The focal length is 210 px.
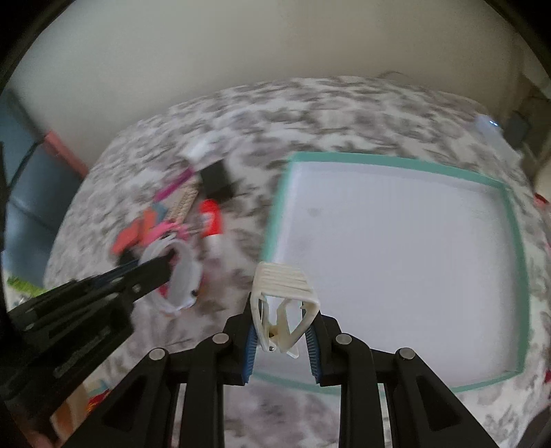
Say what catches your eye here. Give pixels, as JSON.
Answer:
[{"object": "teal tray", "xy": [513, 220]}]

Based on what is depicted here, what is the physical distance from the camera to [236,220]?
25.3 cm

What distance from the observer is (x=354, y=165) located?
22.7cm

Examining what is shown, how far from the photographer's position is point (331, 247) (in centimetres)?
20.7

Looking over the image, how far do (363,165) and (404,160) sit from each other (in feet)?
0.167

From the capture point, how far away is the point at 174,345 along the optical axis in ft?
0.667

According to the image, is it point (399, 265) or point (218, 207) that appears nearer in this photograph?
point (399, 265)

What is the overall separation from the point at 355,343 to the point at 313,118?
13.23 inches

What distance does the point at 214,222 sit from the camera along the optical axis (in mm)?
237

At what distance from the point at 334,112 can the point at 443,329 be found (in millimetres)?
343

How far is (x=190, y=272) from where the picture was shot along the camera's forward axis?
0.557ft

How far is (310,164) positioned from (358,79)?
1.036 feet

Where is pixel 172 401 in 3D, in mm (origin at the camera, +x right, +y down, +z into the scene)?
(-39, 57, 53)

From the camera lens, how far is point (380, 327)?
164 millimetres

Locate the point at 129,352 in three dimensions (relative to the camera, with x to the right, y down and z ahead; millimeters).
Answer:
(-208, 152, 210)

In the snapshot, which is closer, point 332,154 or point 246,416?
point 246,416

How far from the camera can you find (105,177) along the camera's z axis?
0.457 m

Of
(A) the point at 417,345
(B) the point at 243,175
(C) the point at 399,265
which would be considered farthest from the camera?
(B) the point at 243,175
